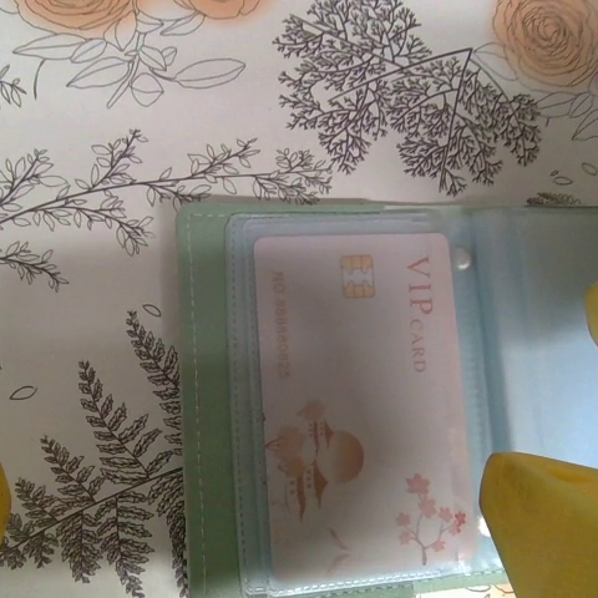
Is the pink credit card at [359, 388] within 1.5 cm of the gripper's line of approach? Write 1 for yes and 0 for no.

0

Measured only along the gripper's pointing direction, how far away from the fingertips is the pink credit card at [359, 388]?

Around 33 mm.

